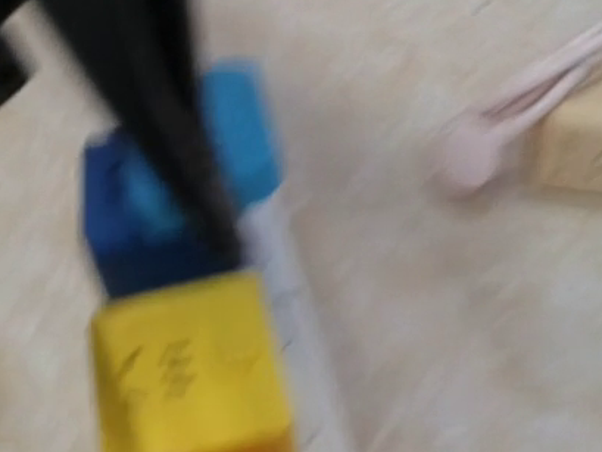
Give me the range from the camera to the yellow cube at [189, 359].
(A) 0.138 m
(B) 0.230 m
(B)

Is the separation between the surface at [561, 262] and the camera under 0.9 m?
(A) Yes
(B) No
(A)

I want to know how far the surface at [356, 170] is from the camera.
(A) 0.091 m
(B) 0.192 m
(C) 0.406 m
(C)

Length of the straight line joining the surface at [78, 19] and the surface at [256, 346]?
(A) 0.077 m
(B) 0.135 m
(B)

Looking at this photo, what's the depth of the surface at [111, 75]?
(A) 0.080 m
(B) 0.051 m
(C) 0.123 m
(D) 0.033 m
(C)

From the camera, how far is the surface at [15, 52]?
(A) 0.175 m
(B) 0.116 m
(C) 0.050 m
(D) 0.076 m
(A)

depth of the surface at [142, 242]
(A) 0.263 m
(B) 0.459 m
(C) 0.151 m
(A)

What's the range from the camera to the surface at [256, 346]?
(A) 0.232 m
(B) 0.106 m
(A)

